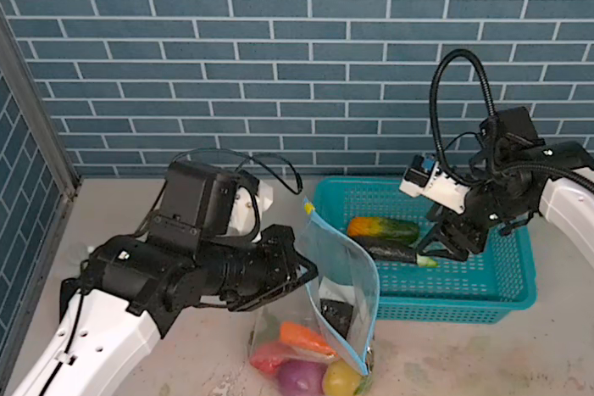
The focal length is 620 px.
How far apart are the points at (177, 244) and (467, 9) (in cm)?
66.1
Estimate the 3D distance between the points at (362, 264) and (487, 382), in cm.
33.1
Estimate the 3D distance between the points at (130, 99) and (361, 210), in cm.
45.9
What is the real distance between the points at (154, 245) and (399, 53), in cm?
63.6
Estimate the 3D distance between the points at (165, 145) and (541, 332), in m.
0.771
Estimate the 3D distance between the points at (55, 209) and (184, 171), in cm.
81.3
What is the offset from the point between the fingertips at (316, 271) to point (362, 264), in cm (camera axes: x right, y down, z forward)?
5.5, -0.7, 4.2
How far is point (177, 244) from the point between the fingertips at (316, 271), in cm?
21.7
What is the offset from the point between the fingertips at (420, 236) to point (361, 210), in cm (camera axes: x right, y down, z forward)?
-8.2, -4.6, 19.9
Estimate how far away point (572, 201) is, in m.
0.657
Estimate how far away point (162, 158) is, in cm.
123.5
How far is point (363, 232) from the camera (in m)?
1.108
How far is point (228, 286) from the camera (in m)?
0.615
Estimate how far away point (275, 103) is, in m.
1.141
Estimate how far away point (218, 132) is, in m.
1.188
